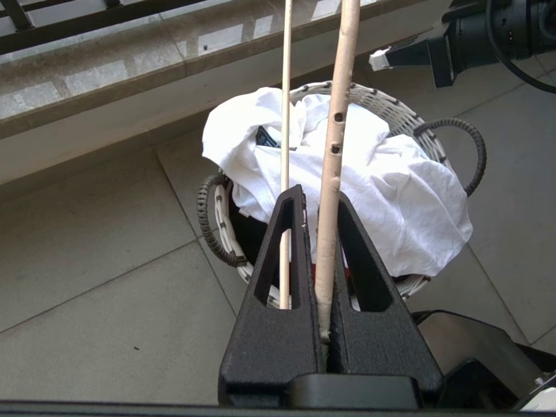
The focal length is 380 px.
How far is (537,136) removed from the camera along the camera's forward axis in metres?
1.138

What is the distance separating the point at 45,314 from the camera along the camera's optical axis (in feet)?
2.467

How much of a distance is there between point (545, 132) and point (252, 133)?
3.496ft

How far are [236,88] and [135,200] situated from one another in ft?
1.097

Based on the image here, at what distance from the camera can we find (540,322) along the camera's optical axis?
98.0 cm

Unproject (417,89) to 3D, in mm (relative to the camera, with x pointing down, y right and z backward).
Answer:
(-341, 397, -1085)

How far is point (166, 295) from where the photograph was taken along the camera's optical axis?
2.651ft

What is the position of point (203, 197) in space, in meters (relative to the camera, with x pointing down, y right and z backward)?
(-0.014, -0.092, -0.465)

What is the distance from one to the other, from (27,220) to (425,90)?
1061mm

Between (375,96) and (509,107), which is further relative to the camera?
(509,107)

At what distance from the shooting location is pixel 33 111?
57.7cm

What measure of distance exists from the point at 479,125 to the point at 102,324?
1110 millimetres

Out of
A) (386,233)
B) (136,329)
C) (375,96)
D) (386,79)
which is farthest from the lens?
(386,79)

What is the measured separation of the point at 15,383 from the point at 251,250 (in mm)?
540

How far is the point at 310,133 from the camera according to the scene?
573 mm

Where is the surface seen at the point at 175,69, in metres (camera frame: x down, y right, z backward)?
(-0.239, -0.178, -0.654)

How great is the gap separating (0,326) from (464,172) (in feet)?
3.788

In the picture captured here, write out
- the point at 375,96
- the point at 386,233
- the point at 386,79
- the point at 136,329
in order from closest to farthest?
the point at 386,233 < the point at 375,96 < the point at 136,329 < the point at 386,79

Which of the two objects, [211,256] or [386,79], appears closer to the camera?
[211,256]

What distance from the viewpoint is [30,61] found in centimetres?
59.2

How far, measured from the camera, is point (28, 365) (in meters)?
0.724

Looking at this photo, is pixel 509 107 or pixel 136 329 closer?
pixel 136 329

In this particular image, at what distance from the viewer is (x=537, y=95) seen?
1.184 m
